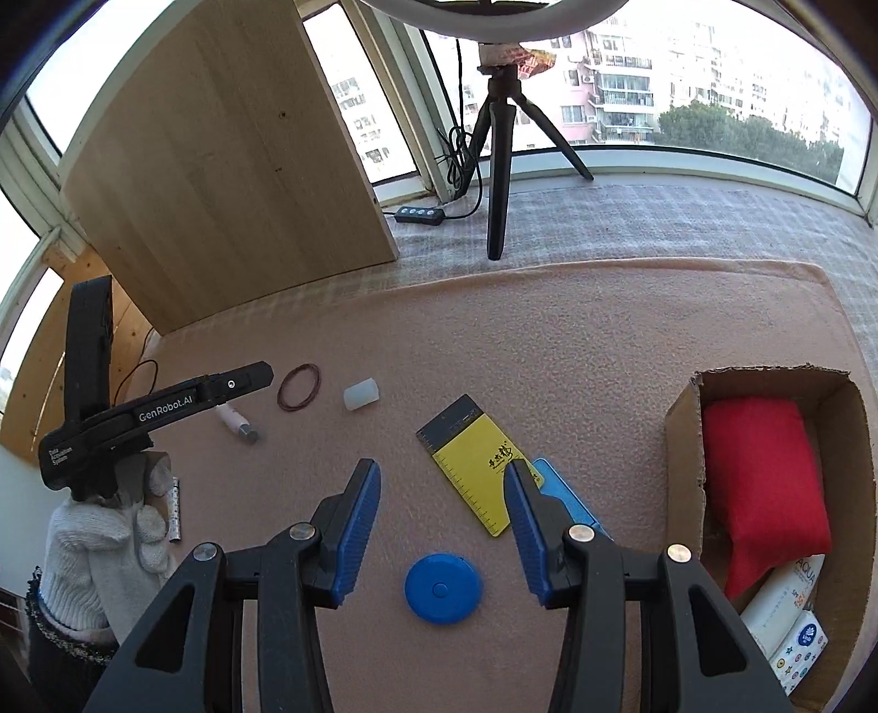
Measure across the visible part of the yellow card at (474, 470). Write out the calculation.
True span ≈ 5.1 cm
Edge pixels: (453, 486), (511, 442)
Apparent span = √((511 - 453)² + (486 - 442)²) = 73 px
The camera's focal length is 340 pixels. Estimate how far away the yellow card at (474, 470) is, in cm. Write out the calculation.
Depth = focal length · true span / apparent span = 340 · 5.1 / 73 = 23.8 cm
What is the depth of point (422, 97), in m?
0.282
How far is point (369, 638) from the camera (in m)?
0.190
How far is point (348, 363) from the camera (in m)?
0.312
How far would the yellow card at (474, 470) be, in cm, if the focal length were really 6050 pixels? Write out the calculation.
Depth = focal length · true span / apparent span = 6050 · 5.1 / 73 = 422.7 cm
